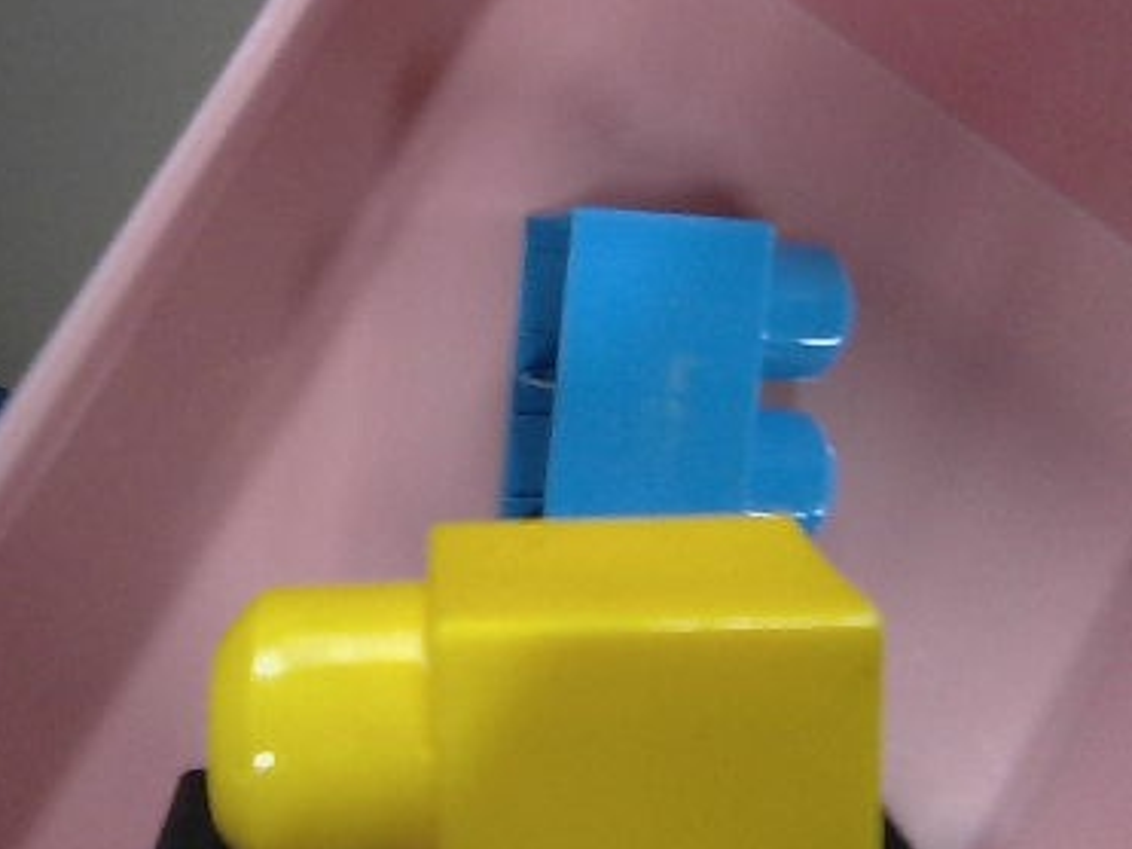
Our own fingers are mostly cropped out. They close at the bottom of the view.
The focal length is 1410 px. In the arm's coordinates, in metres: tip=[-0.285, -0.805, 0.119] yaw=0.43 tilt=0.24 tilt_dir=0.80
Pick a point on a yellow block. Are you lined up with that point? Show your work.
Yellow block: at (620, 792)
Where the gripper would land: (538, 828)
Gap right in the image ≈ -0.005 m, after correcting for the viewing angle (in raw pixels, the point is right of the landing spot)
Gap up in the image ≈ 0.019 m
Image right, in the arm's axes = (cos(yaw), sin(yaw)) = (cos(0.43), sin(0.43)) = (0.909, 0.417)
Image up, in the arm's axes = (-sin(yaw), cos(yaw)) = (-0.417, 0.909)
Move = gap right * image right + gap up * image up = -0.005 * (0.909, 0.417) + 0.019 * (-0.417, 0.909) = (-0.012, 0.015) m
Target = tip + move = (-0.285, -0.805) + (-0.012, 0.015) = (-0.297, -0.790) m
Distance to move = sqrt((-0.012)^2 + 0.015^2) = 0.019 m
Lined up (within 0.02 m)? 0.019 < 0.02, so yes
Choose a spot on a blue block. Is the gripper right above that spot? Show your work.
Blue block: at (666, 358)
Where the gripper would land: (538, 828)
Gap right in the image ≈ 0.049 m
Gap up in the image ≈ 0.048 m
Image right, in the arm's axes = (cos(yaw), sin(yaw)) = (cos(0.43), sin(0.43)) = (0.909, 0.417)
Image up, in the arm's axes = (-sin(yaw), cos(yaw)) = (-0.417, 0.909)
Move = gap right * image right + gap up * image up = 0.049 * (0.909, 0.417) + 0.048 * (-0.417, 0.909) = (0.025, 0.064) m
Target = tip + move = (-0.285, -0.805) + (0.025, 0.064) = (-0.260, -0.741) m
Distance to move = sqrt(0.025^2 + 0.064^2) = 0.069 m
Lined up (within 0.02 m)? 0.069 >= 0.02, so no
